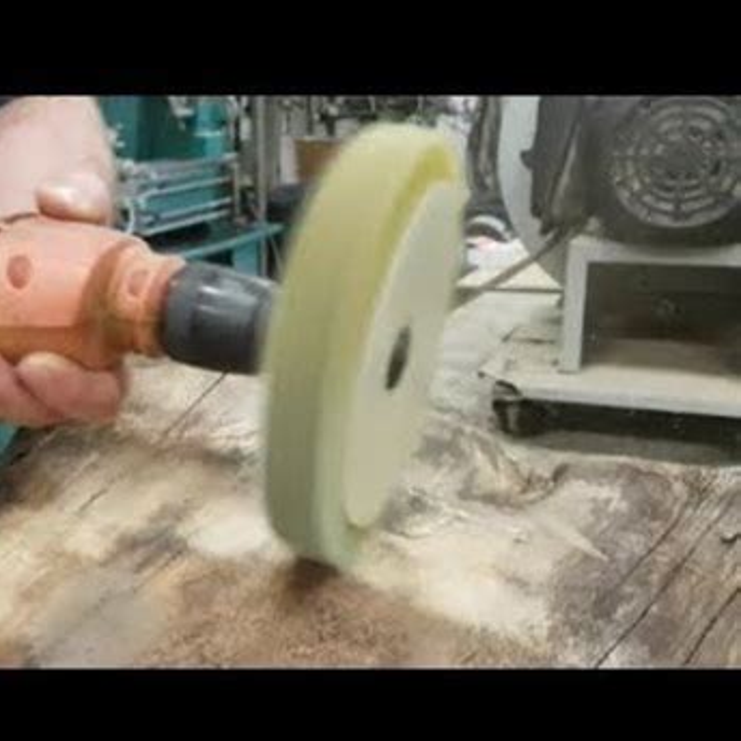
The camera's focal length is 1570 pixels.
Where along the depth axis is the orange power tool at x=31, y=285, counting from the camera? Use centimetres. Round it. About 65 centimetres from the camera.
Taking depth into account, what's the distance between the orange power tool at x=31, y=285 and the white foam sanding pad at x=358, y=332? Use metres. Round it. Straight line: 0.15 metres.
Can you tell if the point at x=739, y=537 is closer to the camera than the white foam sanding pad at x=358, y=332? No
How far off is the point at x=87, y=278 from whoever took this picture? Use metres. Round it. 0.65 metres from the camera.
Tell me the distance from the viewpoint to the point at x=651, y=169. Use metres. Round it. About 0.94 metres.
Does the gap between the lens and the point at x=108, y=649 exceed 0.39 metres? Yes
